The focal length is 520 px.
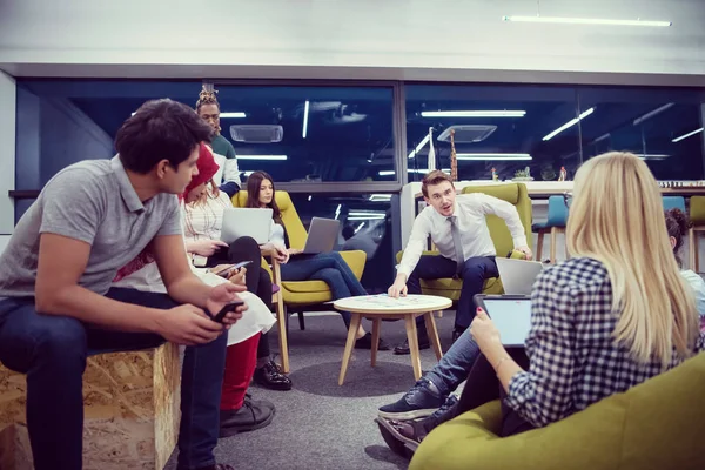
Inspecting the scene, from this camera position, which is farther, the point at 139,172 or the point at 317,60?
the point at 317,60

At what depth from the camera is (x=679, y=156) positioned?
5664 millimetres

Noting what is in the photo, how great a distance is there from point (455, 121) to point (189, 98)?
276 centimetres

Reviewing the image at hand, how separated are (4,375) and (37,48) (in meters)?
4.03

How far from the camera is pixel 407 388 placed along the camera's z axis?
2.25m

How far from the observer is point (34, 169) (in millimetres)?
4742

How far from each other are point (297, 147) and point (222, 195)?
122 inches

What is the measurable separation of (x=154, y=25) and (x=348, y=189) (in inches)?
86.2

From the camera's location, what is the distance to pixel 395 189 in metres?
4.82

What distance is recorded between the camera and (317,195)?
4.80 meters

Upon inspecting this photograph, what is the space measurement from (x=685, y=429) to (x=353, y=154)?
4.79 m

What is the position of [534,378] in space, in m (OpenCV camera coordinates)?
(0.30, 0.24, 0.85)

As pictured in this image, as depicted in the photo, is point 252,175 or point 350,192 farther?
point 350,192

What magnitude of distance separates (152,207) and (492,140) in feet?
16.3

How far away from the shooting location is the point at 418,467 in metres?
1.00

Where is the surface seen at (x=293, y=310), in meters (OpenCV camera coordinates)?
(-0.37, 0.47, 3.17)

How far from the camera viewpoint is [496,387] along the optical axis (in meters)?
1.21

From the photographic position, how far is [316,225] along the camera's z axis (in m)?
2.91

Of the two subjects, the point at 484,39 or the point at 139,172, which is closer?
the point at 139,172

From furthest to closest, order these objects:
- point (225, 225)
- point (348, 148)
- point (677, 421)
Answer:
point (348, 148), point (225, 225), point (677, 421)

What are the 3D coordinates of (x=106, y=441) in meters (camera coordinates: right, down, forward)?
(-0.62, 0.52, 1.30)

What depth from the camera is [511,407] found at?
0.96 m

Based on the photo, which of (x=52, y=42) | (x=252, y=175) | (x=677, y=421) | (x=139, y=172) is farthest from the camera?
(x=52, y=42)
